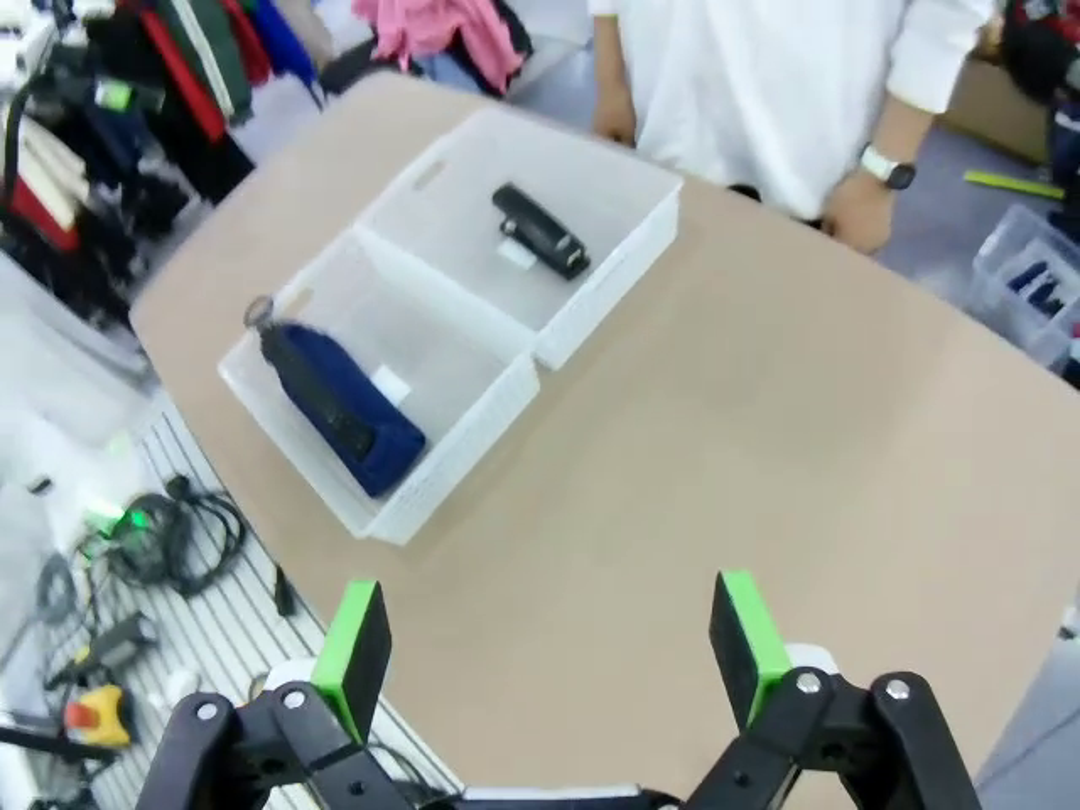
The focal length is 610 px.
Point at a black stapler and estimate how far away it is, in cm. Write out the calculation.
Position in the image: (540, 230)
Opposite edges: (526, 246), (553, 216)
Size in pixels = sqrt((553 - 526)**2 + (246 - 216)**2) = 40 px
True size ~ 4.1 cm
Distance from the camera = focal length * true size / size in pixels = 610 * 4.1 / 40 = 62.5 cm
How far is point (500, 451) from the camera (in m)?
0.55
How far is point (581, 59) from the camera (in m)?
2.32
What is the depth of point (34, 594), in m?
0.81
